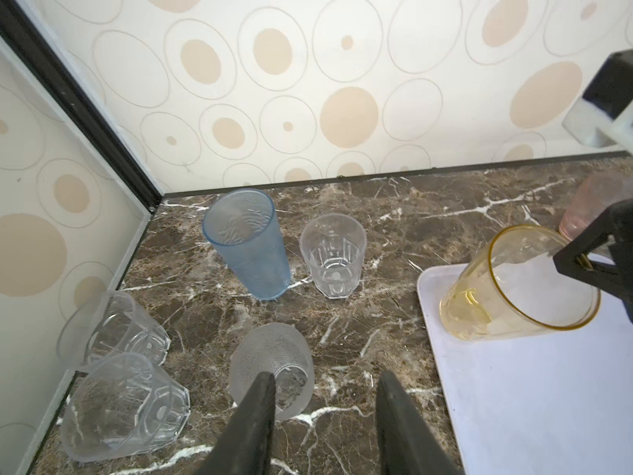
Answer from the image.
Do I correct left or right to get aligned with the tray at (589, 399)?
right
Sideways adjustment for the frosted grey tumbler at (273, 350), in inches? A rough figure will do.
2 to the left
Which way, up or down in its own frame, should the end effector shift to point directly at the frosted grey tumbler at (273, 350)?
down
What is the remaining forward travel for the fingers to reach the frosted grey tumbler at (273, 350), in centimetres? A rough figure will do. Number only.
12
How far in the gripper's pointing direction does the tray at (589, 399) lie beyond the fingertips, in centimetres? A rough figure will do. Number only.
11
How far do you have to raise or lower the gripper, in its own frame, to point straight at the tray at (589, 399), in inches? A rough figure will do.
7 down
